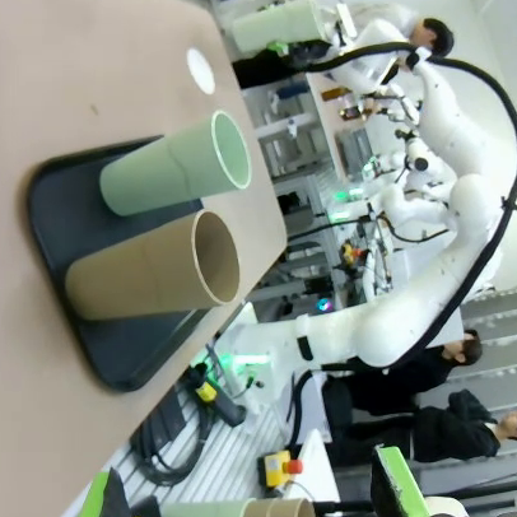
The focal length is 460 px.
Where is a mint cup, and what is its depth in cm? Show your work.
Position in the image: (175, 175)
Opposite edges: (166, 135), (182, 201)
Apparent size = sqrt((182 - 166)**2 + (201 - 135)**2) = 68 px
Real size ~ 7.1 cm
Depth = focal length * real size / apparent size = 460 * 7.1 / 68 = 48.0 cm
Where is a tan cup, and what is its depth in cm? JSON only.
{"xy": [152, 270], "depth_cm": 37.0}
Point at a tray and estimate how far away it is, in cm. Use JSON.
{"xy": [66, 206], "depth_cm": 43.4}
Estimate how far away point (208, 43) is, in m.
0.802
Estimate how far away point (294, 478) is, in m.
1.030
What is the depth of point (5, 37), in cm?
36.1
